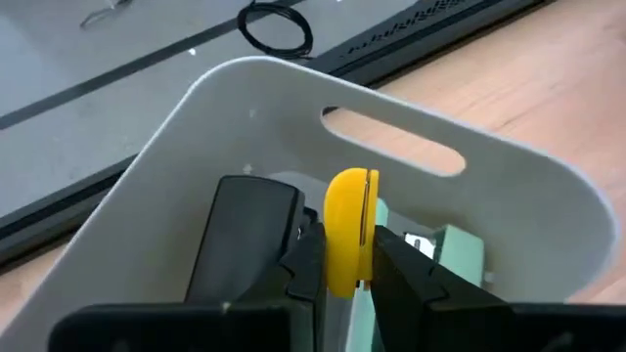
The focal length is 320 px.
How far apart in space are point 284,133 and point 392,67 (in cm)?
10.3

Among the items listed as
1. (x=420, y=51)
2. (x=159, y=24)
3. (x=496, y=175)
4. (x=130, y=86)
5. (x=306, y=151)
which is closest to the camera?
(x=496, y=175)

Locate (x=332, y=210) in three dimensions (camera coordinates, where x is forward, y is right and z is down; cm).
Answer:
(9.2, 0.5, 0.9)

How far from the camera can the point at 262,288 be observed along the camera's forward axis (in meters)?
0.064

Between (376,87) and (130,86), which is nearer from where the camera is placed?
(376,87)

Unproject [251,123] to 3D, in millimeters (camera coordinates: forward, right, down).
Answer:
(122, -25, -21)

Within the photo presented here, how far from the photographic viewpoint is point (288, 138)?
136 millimetres

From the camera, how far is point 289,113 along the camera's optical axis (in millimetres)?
122

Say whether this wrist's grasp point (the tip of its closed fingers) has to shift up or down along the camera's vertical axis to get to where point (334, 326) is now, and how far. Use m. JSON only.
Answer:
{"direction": "down", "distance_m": 0.037}

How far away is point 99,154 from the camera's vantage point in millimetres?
1117

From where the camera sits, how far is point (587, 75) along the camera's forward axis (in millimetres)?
201

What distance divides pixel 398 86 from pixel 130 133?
3.901 feet

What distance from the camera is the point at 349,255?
0.293ft

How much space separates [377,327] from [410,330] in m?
0.054

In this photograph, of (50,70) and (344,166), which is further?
(50,70)

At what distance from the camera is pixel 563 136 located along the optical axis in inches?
7.25

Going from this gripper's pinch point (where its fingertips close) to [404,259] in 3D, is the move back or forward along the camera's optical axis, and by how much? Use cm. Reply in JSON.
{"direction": "back", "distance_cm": 3.2}

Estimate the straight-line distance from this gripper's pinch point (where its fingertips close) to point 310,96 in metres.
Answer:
0.050

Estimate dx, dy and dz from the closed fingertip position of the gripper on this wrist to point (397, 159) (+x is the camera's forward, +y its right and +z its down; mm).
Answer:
(18, 23, -27)

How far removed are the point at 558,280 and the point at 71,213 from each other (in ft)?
0.698

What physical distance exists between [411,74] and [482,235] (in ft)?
0.389

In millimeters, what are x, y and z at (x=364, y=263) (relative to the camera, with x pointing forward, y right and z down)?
(90, 14, 24)

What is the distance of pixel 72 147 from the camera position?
1.139 metres

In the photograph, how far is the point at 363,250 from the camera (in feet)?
0.295

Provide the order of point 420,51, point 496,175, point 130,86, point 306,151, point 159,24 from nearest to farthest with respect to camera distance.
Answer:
point 496,175 → point 306,151 → point 420,51 → point 130,86 → point 159,24

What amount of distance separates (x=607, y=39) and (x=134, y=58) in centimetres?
149.9

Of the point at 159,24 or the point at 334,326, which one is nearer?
the point at 334,326
